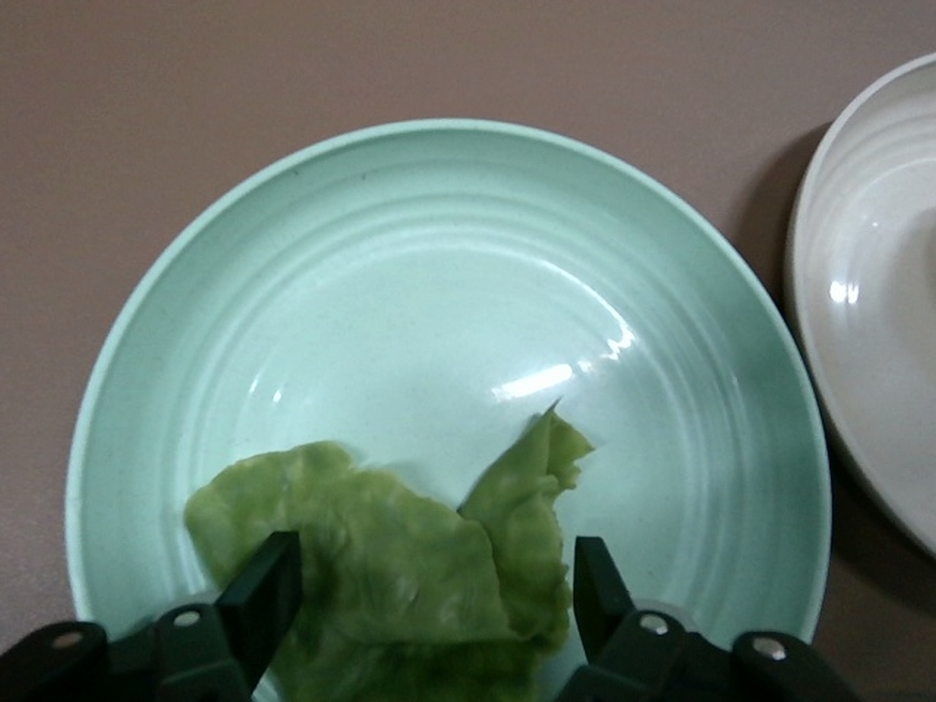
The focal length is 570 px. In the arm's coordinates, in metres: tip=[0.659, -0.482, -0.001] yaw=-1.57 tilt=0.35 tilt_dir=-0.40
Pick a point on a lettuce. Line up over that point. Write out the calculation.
Lettuce: pixel (410, 571)
Spot straight below the gripper: (436, 571)
Gap right in the picture: about -0.008 m
Gap up in the picture: about 0.002 m
Picture right, in the arm's axes = (cos(yaw), sin(yaw)) = (cos(-1.57), sin(-1.57)) = (0.001, -1.000)
Picture up, in the arm's axes = (-sin(yaw), cos(yaw)) = (1.000, 0.001)
Move = gap right * picture right + gap up * picture up = -0.008 * (0.001, -1.000) + 0.002 * (1.000, 0.001) = (0.002, 0.008) m
Target = tip + move = (0.659, -0.482) + (0.002, 0.008) = (0.661, -0.474) m
Length of the move = sqrt(0.002^2 + 0.008^2) = 0.008 m
Lined up before moving (within 0.02 m)? 0.008 < 0.02, so yes
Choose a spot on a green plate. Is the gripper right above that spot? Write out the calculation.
Green plate: pixel (440, 294)
Spot straight below the gripper: (436, 571)
Gap right in the picture: about 0.002 m
Gap up in the picture: about 0.084 m
Picture right, in the arm's axes = (cos(yaw), sin(yaw)) = (cos(-1.57), sin(-1.57)) = (0.001, -1.000)
Picture up, in the arm's axes = (-sin(yaw), cos(yaw)) = (1.000, 0.001)
Move = gap right * picture right + gap up * picture up = 0.002 * (0.001, -1.000) + 0.084 * (1.000, 0.001) = (0.084, -0.002) m
Target = tip + move = (0.659, -0.482) + (0.084, -0.002) = (0.743, -0.484) m
Length of the move = sqrt(0.084^2 + (-0.002)^2) = 0.084 m
Lined up (within 0.02 m)? 0.084 >= 0.02, so no
